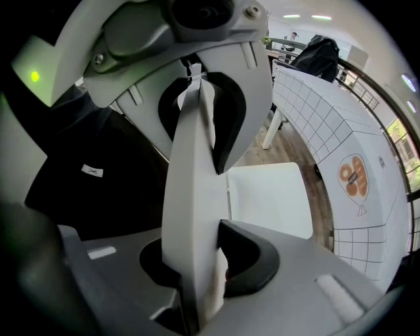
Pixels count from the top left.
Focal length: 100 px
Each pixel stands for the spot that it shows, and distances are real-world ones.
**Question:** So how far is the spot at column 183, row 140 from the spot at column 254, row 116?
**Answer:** Straight line: 6cm.

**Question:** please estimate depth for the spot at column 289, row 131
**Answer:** Looks like 101cm.

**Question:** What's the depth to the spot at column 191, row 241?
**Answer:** Its depth is about 4cm.

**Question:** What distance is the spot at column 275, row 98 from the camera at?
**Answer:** Its depth is about 51cm.

